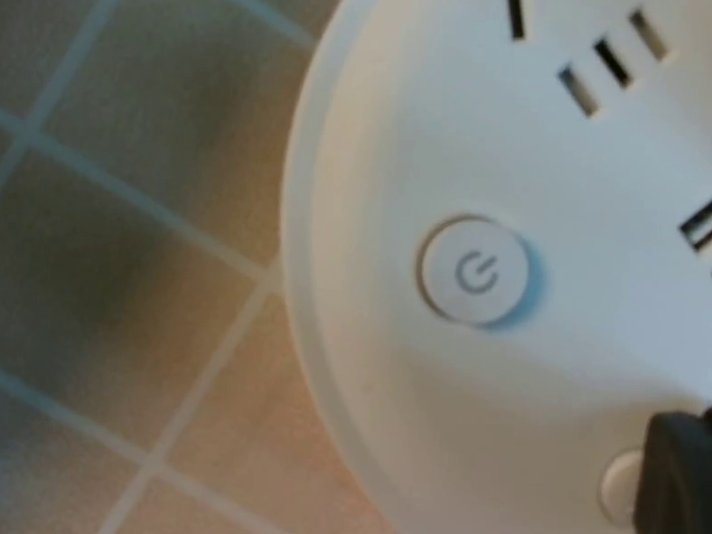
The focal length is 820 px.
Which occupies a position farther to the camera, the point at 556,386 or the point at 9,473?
the point at 9,473

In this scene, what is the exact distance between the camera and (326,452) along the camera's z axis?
0.149 metres

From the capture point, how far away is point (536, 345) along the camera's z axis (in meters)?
0.116

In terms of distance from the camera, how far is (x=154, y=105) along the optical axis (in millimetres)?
139

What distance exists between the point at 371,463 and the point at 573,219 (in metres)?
0.046

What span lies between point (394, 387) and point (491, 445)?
0.017 metres

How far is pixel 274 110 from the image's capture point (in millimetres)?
140

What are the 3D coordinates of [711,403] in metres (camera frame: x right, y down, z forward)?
(0.052, 0.020, 0.119)

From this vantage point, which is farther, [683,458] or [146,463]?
[146,463]

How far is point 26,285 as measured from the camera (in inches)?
5.61

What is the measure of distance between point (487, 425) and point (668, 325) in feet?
0.098

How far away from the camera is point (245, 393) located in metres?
0.147

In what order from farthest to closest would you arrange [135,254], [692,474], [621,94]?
[135,254]
[621,94]
[692,474]

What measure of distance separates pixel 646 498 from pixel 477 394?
0.086 feet

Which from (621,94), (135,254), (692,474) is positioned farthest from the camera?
(135,254)

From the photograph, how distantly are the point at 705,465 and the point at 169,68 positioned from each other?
10.1cm

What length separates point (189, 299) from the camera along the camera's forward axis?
0.144 metres

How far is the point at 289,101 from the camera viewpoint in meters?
0.140

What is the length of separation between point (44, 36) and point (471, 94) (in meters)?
0.073

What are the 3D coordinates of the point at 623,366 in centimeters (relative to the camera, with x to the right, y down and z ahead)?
(3.9, 1.4, 11.7)

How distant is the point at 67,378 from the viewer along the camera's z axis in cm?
14.5

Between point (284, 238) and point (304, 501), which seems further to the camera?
point (304, 501)

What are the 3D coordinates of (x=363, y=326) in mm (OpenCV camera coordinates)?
(1, 8, 116)
